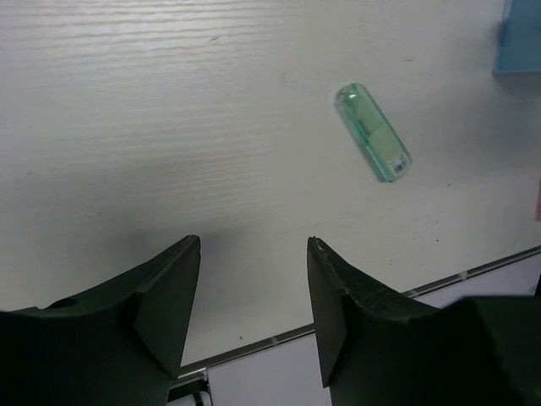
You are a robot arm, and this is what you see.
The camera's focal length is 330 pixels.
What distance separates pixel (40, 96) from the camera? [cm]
Around 17.2 centimeters.
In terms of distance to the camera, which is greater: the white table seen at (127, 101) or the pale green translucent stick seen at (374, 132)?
I think the pale green translucent stick.
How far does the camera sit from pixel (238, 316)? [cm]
25.9 centimeters or so.
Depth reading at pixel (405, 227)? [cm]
Maybe 29.4 centimeters.
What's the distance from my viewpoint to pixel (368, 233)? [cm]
Pixel (368, 233) sits about 28.1 centimeters away.
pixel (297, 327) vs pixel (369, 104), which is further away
Pixel (297, 327) is further away.
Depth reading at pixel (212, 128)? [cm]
20.9 centimeters.
